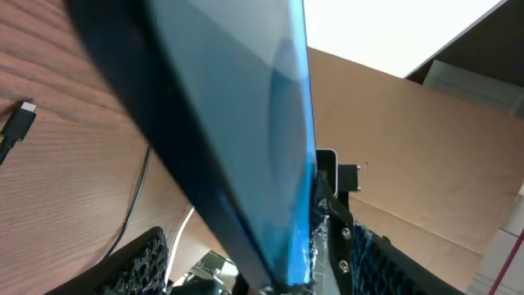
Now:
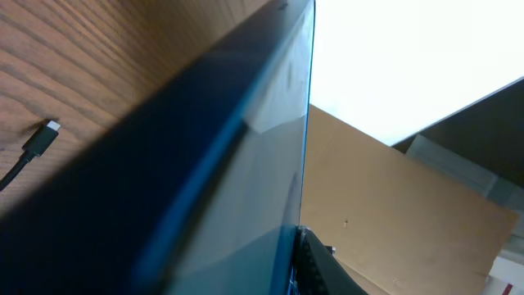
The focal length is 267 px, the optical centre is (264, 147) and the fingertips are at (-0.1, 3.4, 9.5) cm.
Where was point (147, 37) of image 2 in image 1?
out of view
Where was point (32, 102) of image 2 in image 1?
out of view
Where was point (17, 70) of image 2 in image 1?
out of view
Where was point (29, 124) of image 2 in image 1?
[1, 109]
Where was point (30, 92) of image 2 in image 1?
out of view
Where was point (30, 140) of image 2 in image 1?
[7, 125]
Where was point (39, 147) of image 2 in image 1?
[19, 131]
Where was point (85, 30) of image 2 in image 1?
out of view
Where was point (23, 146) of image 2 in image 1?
[1, 132]
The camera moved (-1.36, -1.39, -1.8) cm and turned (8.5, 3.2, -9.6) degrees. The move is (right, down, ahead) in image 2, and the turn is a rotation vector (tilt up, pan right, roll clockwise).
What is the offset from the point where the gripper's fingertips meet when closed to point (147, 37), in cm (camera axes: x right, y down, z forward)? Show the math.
In image 1: out of view, so can't triangulate
Depth ≈ 24.3 cm
Right of the camera = (x − centre x) × depth ÷ focal length = (147 − 264) × 24.3 ÷ 267 = -10.6 cm
Down from the camera = (y − centre y) × depth ÷ focal length = (37 − 147) × 24.3 ÷ 267 = -10.0 cm
From the fingertips = (right, down, depth) − fingertips = (-10.6, -10.0, 24.3) − (-0.1, 3.4, 9.5) = (-10.5, -13.4, 14.8) cm
Between the fingers? no
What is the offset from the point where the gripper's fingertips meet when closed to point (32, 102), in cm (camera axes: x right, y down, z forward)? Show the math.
In image 1: out of view, so can't triangulate
Depth ≈ 18.7 cm
Right of the camera ≈ -16.5 cm
Down from the camera ≈ -3.2 cm
From the fingertips = (right, down, depth) − fingertips = (-16.5, -3.2, 18.7) − (-0.1, 3.4, 9.5) = (-16.4, -6.6, 9.2) cm
Between the fingers? no
